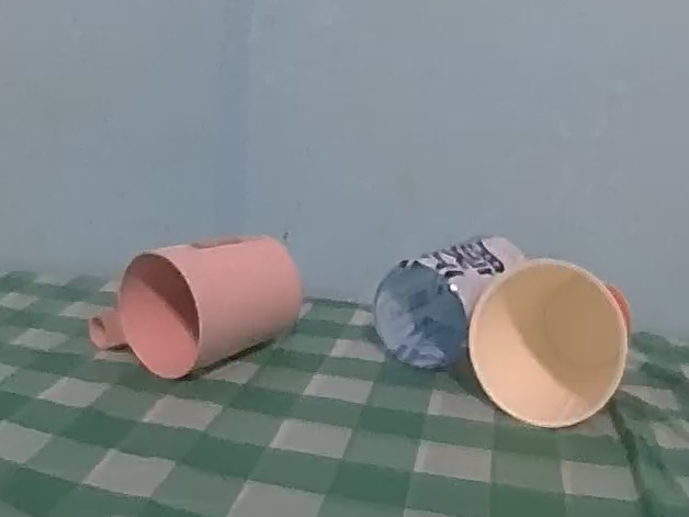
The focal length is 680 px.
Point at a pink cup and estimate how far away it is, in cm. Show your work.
Pixel: (207, 284)
Opposite edges: (170, 247), (217, 361)
Size in the image = √((217 − 170)² + (361 − 247)²) = 123 px
Real size ≈ 6.9 cm
Distance from the camera = focal length × real size ÷ size in the image = 680 × 6.9 ÷ 123 = 38.1 cm
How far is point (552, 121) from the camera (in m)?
0.47
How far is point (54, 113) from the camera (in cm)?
49.4
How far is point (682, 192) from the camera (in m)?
0.48
